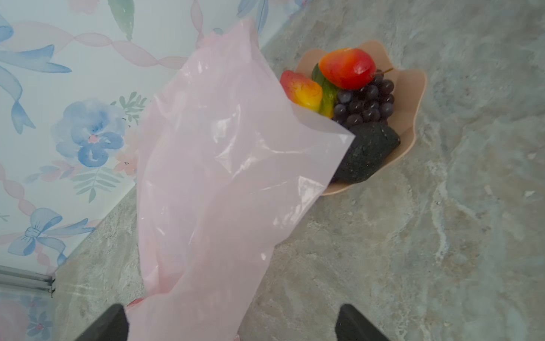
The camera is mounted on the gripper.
> Would you say the spot at (x=185, y=56) or the spot at (x=464, y=12) is farther from the camera?
The spot at (x=185, y=56).
> If you measured from the camera, would the spot at (x=271, y=277) or the spot at (x=403, y=53) be closer?
The spot at (x=271, y=277).
> Work out how far the spot at (x=516, y=10) is from the camera's viewpoint. Measure in centimeters.
Around 41.7 cm.
> How do the spot at (x=97, y=124) and the spot at (x=337, y=309) compare, which is closer to the camera?
The spot at (x=337, y=309).
